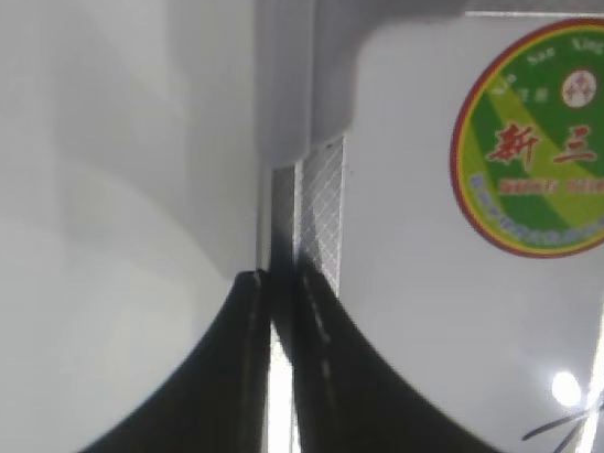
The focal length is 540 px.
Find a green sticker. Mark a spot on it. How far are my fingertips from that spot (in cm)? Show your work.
Where the fingertips would meet: pixel (283, 330), depth ≈ 12.0 cm
Green sticker: pixel (548, 139), depth ≈ 12.2 cm
Ahead = object depth - fingertip depth = 12.2 - 12.0 = 0.2 cm
Right of the fingertips ≈ 5.9 cm
Down from the fingertips ≈ -4.2 cm
Straight-line distance = √(ahead² + right² + down²) = √(0.2² + 5.9² + (-4.2)²) = 7.2 cm
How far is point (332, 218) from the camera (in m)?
0.123
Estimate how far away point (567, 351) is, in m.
0.142
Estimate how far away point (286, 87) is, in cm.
10.6
